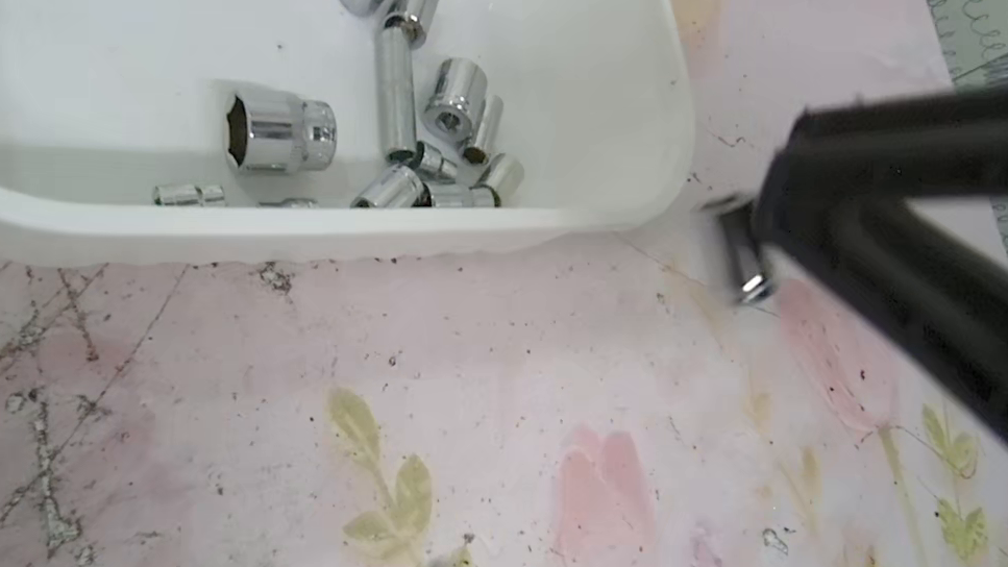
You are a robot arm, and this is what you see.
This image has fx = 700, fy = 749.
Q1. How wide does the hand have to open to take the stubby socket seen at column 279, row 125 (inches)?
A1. 1.0 inches

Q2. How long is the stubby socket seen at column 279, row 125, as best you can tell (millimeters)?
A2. That's around 34 millimeters.

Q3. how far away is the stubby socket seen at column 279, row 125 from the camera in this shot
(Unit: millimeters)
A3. 215 millimeters.

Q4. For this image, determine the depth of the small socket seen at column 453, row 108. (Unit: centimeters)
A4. Approximately 25.5 centimeters.

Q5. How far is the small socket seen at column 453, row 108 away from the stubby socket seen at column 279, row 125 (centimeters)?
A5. 7.1 centimeters or so.

